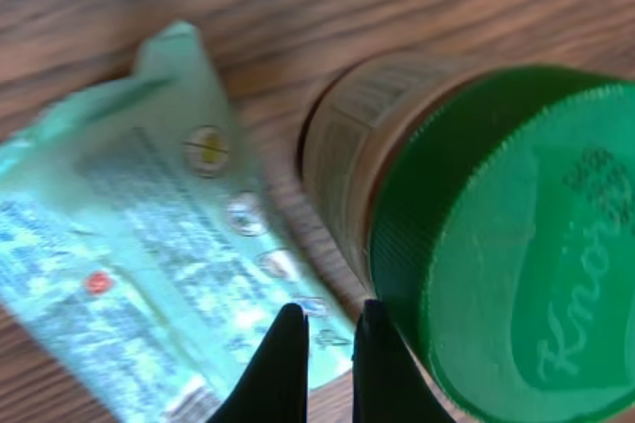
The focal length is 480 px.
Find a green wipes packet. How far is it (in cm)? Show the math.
Location: (110, 225)
Opposite edges: (19, 321), (265, 192)
Size in the image = √((265 - 19)² + (321 - 192)²) = 278 px
True size ≈ 6.8 cm
Distance = focal length · true size / size in the image = 480 · 6.8 / 278 = 11.7 cm
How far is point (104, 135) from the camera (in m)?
0.112
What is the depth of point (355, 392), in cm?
6.2
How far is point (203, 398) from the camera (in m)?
0.144
